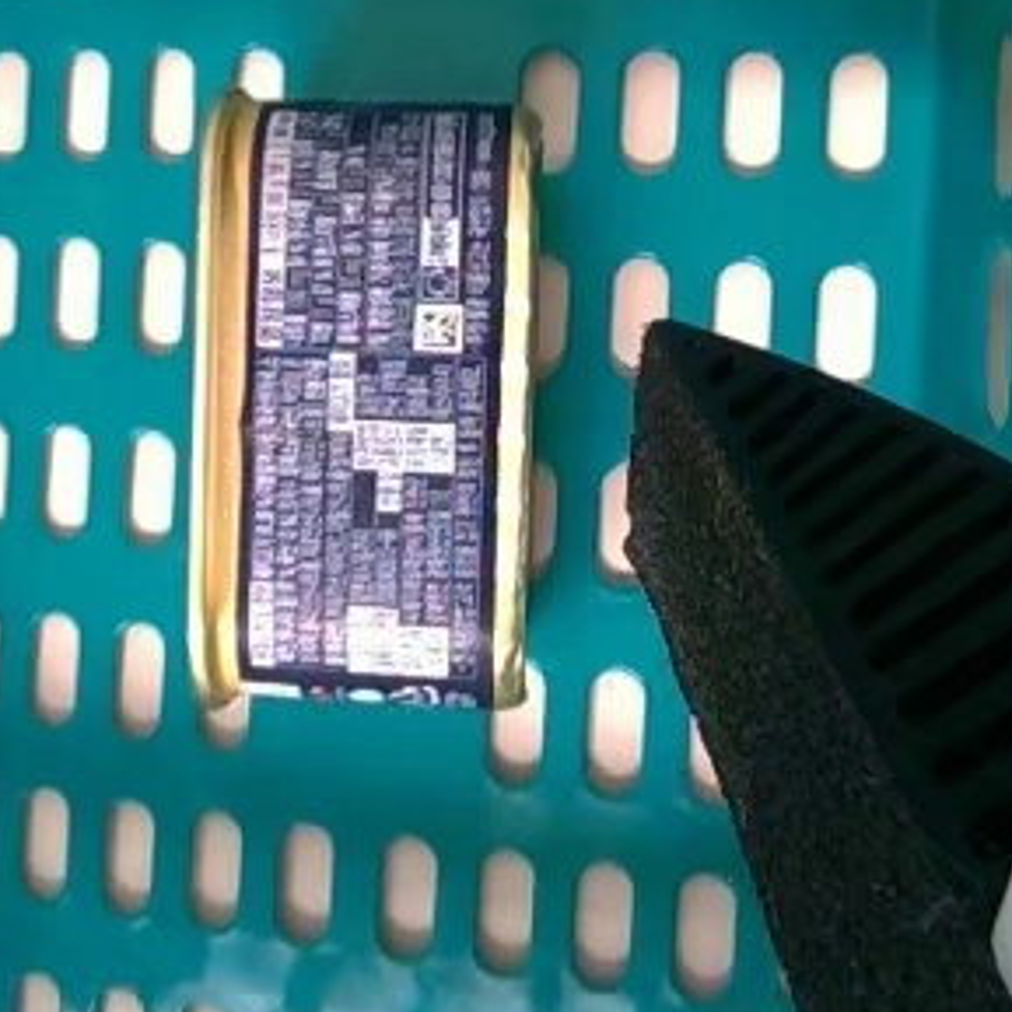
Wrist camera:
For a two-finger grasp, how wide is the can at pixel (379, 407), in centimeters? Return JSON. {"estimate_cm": 4.8}
